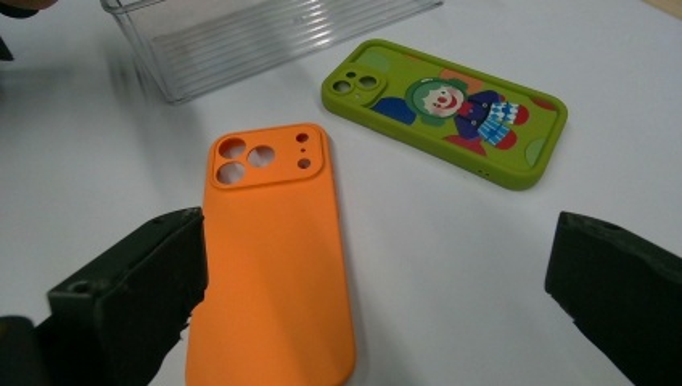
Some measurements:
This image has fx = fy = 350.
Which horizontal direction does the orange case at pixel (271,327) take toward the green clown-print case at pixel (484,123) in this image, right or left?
right
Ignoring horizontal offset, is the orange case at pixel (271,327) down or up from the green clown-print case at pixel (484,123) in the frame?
down
